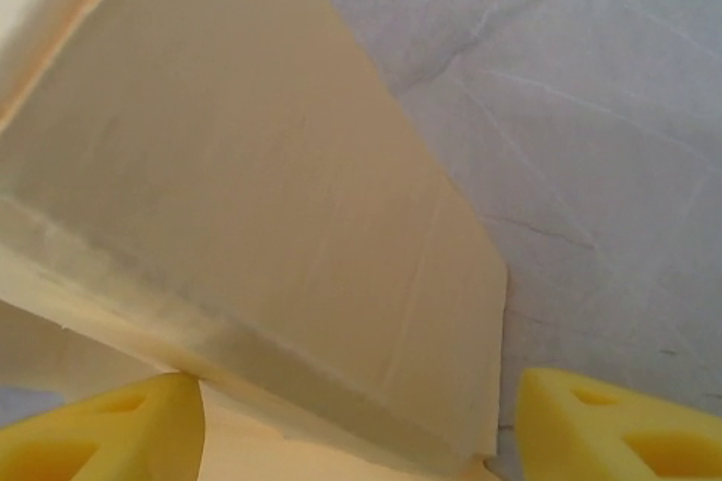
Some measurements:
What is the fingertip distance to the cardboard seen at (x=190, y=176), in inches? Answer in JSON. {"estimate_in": 2.0}
